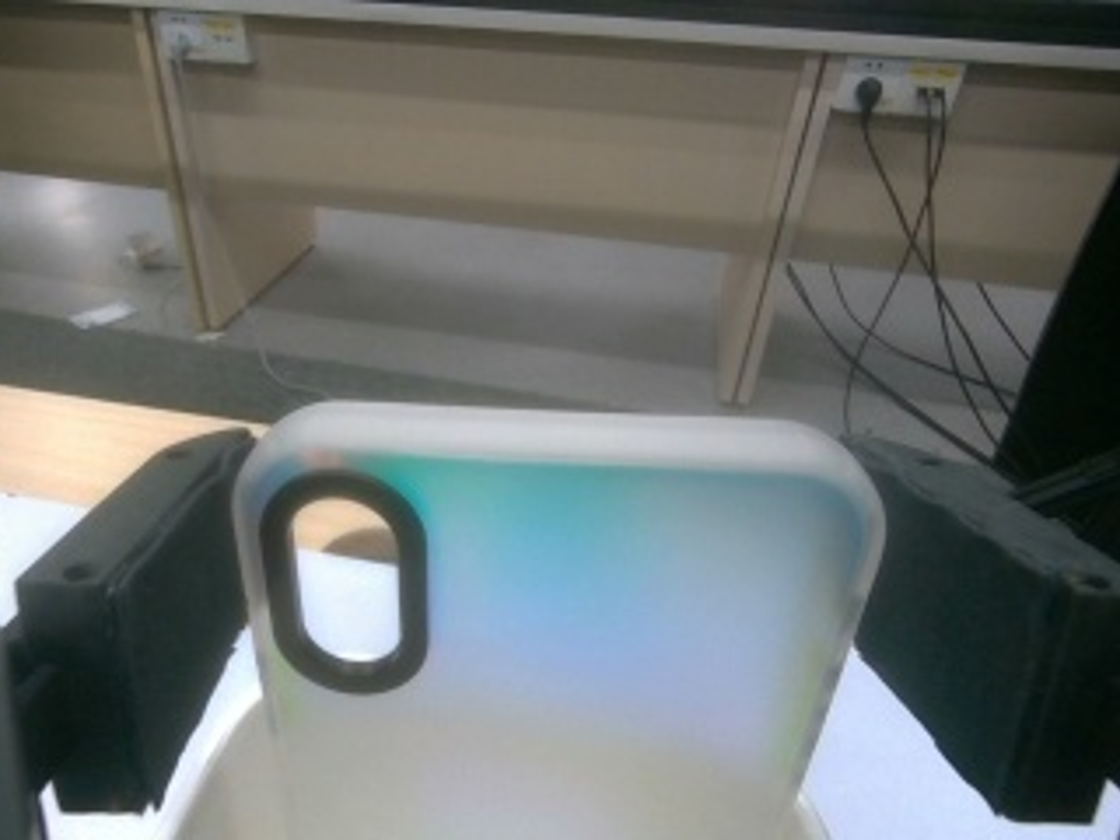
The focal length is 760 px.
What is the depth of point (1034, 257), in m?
1.29
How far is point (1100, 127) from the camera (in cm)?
116.4
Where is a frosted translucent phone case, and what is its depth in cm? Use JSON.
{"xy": [642, 568], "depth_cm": 7.7}
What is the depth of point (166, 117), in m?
1.49
